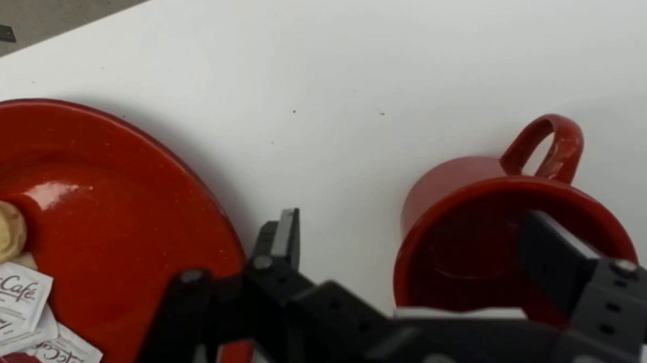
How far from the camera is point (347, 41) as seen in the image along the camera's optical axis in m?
0.23

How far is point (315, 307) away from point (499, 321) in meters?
0.04

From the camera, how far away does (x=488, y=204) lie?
224mm

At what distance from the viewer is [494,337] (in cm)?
8.9

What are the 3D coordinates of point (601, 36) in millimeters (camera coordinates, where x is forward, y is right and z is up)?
(206, 146, 77)

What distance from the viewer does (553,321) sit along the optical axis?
181 millimetres

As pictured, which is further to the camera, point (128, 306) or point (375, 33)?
point (128, 306)

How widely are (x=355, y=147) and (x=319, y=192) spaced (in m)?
0.04

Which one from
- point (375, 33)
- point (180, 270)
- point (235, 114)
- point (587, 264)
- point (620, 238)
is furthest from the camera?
point (180, 270)

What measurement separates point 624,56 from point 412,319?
20.2 cm

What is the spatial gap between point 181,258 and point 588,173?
0.26 metres

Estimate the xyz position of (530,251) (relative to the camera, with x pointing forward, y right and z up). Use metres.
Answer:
(0.150, 0.079, -0.027)

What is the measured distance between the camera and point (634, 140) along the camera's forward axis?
214mm

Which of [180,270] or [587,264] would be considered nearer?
[587,264]

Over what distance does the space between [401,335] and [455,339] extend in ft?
0.06

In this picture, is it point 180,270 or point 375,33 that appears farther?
point 180,270

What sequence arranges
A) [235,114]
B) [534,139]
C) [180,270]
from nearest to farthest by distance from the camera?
[534,139] < [235,114] < [180,270]

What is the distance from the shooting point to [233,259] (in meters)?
0.24

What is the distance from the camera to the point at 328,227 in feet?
0.83

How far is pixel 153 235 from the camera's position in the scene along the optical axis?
268 mm

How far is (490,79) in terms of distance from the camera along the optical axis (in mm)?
218

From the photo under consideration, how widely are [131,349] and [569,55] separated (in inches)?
13.48

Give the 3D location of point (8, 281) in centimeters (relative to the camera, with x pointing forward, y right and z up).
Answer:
(28.7, -22.4, -7.1)
